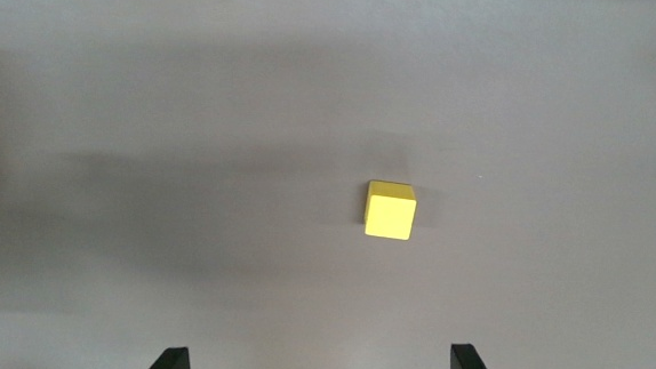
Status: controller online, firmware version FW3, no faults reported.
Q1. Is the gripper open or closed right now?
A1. It's open.

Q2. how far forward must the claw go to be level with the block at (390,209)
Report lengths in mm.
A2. 325

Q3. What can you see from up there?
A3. A yellow block on a plain grey surface, and two dark gripper fingertips at the bottom edge.

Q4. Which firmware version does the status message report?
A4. FW3

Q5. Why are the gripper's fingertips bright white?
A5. They aren't white; the fingertips in view are black.

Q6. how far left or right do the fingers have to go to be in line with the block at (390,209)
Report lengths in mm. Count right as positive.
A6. +58

